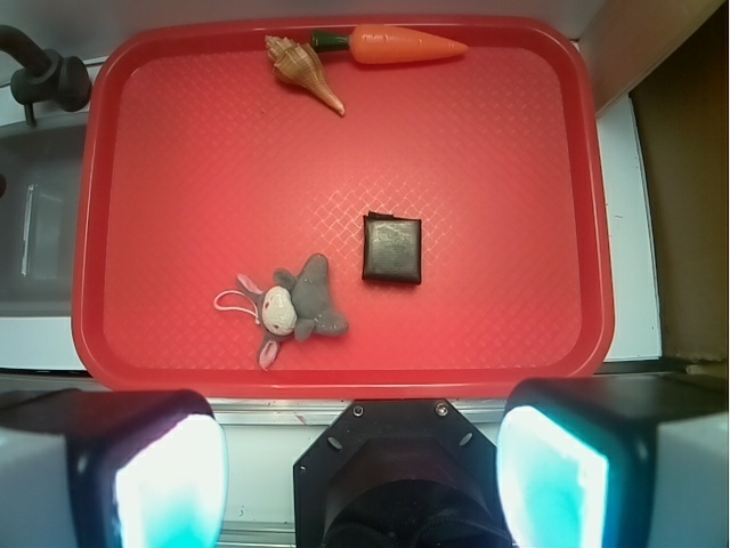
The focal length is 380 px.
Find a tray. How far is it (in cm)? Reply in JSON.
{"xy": [207, 171], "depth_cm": 30.7}
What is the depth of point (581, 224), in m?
0.284
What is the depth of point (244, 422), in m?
0.287
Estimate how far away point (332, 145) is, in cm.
30.3
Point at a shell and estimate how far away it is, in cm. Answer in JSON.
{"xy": [301, 67], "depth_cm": 29.0}
